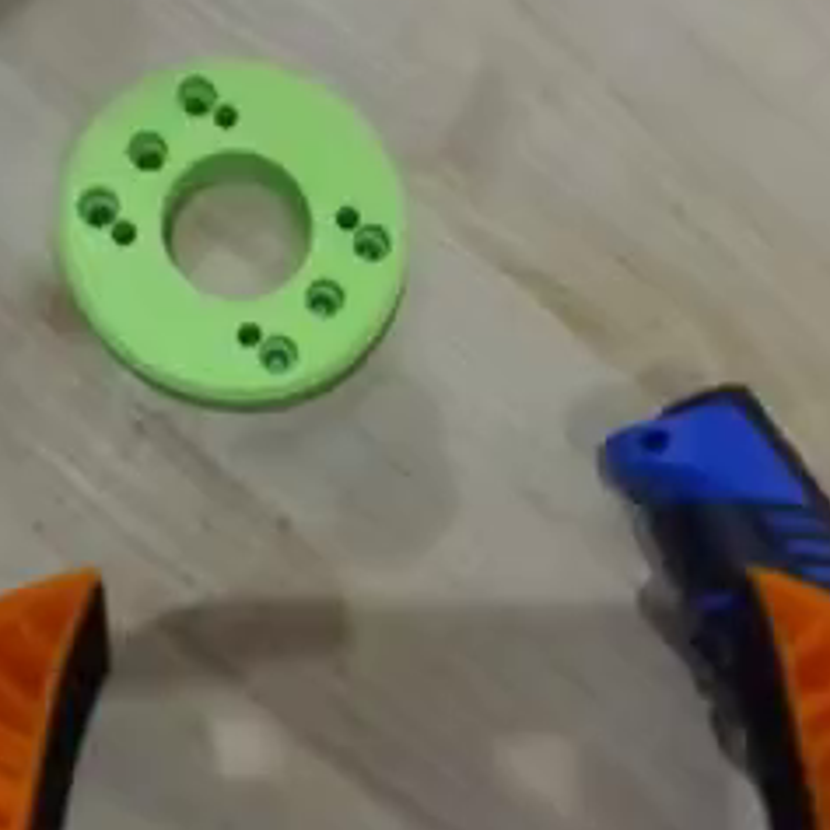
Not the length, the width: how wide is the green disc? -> From the image, the width of the green disc is estimated at 8.6 cm.
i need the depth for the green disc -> The distance between the camera and the green disc comes out to 33.0 cm.
